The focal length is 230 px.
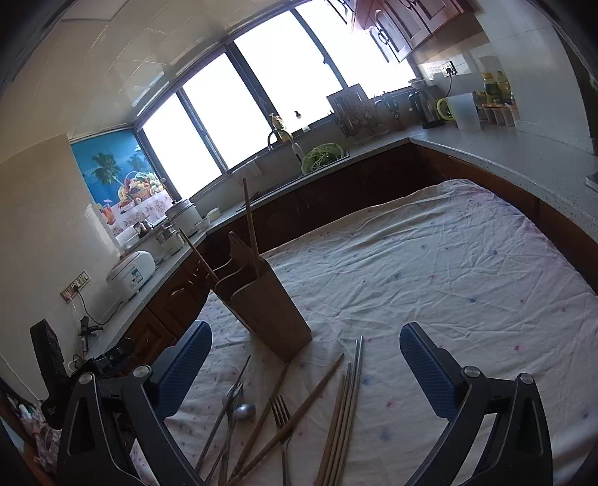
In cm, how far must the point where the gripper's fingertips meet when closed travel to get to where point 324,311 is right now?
24.8

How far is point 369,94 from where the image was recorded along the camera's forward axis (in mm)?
1448

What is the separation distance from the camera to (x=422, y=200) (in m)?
0.481

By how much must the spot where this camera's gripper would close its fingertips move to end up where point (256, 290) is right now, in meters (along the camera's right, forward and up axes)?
(-0.059, 0.143, -0.005)

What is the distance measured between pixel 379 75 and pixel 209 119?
1.559 metres

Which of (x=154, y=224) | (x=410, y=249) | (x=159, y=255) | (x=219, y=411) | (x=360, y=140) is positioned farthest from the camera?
(x=154, y=224)

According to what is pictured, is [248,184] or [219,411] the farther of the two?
[248,184]

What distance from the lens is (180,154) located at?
195.8 centimetres

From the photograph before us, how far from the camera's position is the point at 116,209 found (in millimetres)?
1452

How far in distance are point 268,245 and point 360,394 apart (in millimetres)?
1323

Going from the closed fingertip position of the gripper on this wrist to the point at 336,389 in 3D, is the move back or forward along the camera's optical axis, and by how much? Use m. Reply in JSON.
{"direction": "forward", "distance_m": 0.112}

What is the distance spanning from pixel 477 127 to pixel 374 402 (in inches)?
39.64

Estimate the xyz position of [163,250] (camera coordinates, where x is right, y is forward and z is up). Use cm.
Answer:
(-111.3, 158.4, 4.6)

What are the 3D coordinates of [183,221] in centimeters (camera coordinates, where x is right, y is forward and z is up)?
(-97.8, 167.2, 28.7)

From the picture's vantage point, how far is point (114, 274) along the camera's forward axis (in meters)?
0.993

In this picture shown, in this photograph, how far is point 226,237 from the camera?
150.3cm

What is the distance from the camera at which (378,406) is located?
0.197 metres

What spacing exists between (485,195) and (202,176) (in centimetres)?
231.0

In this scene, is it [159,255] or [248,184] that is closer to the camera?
[159,255]

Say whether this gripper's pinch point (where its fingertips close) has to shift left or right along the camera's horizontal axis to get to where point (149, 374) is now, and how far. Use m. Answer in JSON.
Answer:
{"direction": "left", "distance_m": 0.058}

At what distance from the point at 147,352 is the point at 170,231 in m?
0.895

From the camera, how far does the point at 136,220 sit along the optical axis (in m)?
1.641

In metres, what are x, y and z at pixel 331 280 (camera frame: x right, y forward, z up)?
(0.052, 0.430, -0.045)

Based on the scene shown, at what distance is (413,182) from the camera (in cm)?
112.8

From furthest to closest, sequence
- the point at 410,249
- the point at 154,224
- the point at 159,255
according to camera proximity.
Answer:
1. the point at 154,224
2. the point at 159,255
3. the point at 410,249

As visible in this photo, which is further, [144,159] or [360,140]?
[144,159]

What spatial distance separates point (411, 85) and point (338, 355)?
1991mm
